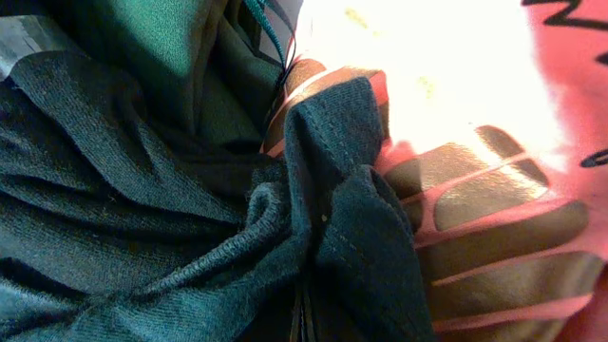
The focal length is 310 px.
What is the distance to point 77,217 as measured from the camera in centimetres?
7.7

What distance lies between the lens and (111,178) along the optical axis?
79 millimetres

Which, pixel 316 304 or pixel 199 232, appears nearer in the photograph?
pixel 316 304

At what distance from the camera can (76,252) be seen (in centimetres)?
7.6

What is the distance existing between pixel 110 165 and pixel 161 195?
14 millimetres

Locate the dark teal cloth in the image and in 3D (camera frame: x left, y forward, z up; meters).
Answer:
(190, 218), at (0.032, 0.088, -0.014)

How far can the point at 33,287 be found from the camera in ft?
0.26

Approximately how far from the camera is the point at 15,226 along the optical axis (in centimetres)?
7.3

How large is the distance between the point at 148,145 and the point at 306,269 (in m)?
0.05

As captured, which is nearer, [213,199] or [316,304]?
[316,304]

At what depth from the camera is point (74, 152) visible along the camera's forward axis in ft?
0.26

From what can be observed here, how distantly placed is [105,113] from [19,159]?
0.02 meters

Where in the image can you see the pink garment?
(495, 190)

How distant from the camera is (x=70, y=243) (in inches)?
2.97

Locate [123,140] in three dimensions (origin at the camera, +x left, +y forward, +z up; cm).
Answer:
(4.6, 8.0, 0.8)

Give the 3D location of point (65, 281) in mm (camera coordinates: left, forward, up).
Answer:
(60, 78, -29)

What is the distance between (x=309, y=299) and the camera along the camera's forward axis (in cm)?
6.8

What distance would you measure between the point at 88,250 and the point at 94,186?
1.6 cm
